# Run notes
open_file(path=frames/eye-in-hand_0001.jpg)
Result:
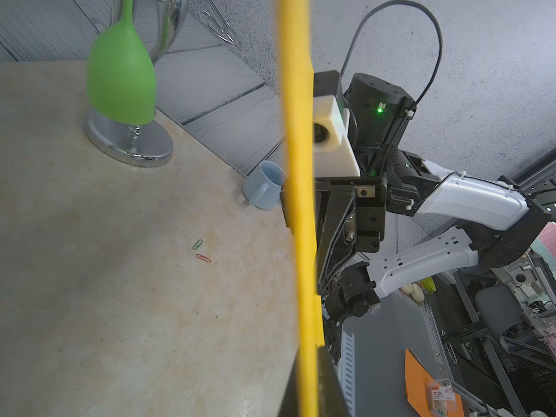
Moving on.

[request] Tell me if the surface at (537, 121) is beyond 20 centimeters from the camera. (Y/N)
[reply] Y.
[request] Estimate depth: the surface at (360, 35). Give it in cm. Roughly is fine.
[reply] 54 centimeters.
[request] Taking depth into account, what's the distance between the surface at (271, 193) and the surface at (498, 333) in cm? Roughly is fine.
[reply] 181 centimeters.
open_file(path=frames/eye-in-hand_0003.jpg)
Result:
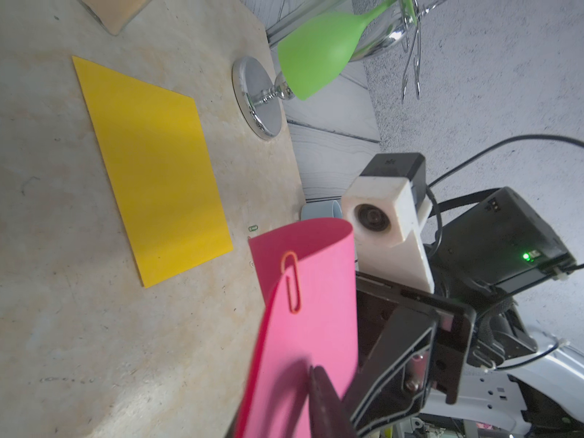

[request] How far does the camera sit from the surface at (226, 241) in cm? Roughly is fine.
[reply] 35 centimeters.
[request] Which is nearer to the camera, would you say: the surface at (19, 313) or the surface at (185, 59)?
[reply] The surface at (19, 313).
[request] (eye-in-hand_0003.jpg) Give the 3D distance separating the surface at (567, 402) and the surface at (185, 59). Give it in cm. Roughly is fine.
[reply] 63 centimeters.
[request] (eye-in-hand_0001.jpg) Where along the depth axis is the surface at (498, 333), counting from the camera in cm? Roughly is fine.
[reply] 133 centimeters.
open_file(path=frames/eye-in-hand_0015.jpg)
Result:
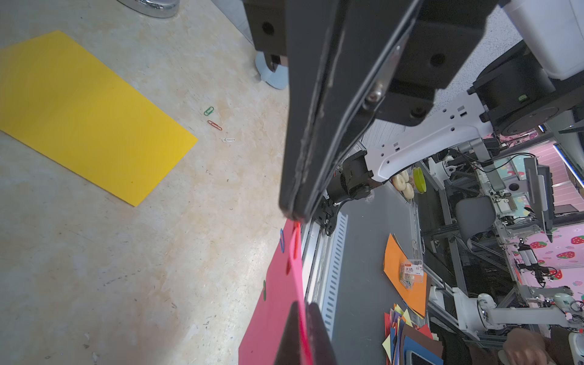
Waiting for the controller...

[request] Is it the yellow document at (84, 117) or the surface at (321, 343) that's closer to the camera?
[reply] The surface at (321, 343).
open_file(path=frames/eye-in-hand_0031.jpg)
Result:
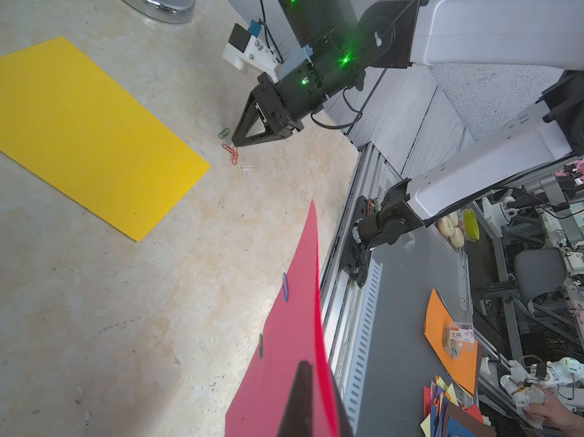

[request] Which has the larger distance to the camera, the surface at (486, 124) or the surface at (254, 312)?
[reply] The surface at (486, 124).
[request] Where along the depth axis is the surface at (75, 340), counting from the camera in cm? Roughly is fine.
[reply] 23 centimeters.
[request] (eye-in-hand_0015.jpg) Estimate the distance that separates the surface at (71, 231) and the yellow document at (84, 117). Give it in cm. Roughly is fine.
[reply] 14 centimeters.
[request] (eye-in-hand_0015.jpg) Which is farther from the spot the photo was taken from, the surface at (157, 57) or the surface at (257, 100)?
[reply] The surface at (257, 100).
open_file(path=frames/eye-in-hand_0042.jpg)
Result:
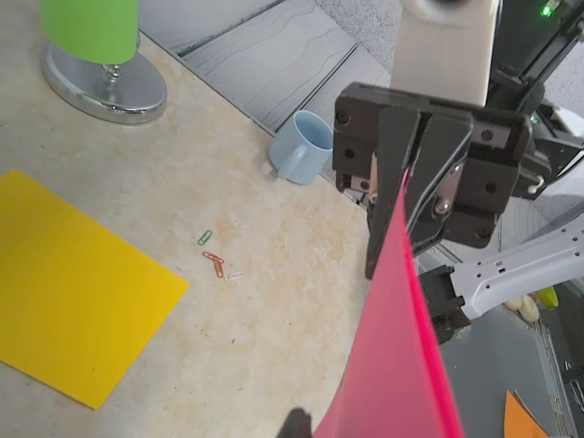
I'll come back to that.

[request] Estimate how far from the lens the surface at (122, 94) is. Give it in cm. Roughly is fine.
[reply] 52 centimeters.
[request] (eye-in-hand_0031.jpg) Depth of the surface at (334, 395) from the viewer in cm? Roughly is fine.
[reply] 7 centimeters.
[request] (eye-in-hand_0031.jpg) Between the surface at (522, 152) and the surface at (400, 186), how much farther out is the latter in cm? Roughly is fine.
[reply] 13 centimeters.
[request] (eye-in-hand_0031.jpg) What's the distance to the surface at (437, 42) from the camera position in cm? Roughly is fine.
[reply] 26 centimeters.
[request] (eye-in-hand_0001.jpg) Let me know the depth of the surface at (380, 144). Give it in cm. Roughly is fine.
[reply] 25 centimeters.
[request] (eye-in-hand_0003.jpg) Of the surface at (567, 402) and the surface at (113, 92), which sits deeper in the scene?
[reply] The surface at (567, 402).
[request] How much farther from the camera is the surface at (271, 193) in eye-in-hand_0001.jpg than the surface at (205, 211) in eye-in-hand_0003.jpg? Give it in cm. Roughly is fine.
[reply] 28 centimeters.
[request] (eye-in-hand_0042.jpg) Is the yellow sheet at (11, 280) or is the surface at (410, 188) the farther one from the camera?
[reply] The yellow sheet at (11, 280).
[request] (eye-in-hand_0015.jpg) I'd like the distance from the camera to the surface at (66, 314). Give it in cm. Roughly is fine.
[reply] 21 centimeters.
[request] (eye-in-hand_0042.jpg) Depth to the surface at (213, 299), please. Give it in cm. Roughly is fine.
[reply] 44 centimeters.
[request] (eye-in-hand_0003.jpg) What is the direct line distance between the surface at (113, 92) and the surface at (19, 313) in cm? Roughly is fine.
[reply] 20 centimeters.
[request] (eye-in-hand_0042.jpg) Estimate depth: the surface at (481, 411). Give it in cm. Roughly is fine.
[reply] 57 centimeters.
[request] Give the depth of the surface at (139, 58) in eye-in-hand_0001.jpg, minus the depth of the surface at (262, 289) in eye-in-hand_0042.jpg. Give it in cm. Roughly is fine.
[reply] -14 centimeters.
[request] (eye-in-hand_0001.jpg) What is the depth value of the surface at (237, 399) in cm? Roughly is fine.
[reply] 34 centimeters.
